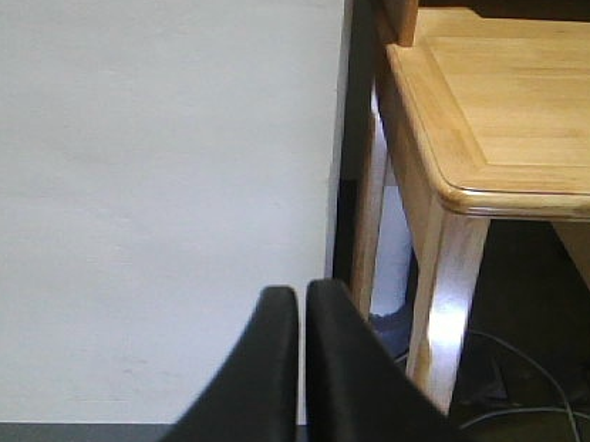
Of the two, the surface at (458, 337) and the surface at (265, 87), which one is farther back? the surface at (265, 87)
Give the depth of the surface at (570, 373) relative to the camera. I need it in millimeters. 1398 millimeters
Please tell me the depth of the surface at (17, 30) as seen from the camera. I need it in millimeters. 750 millimeters
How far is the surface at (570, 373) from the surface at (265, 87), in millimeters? 939 millimeters
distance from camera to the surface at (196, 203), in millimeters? 885 millimeters
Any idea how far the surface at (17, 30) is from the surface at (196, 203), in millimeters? 288 millimeters
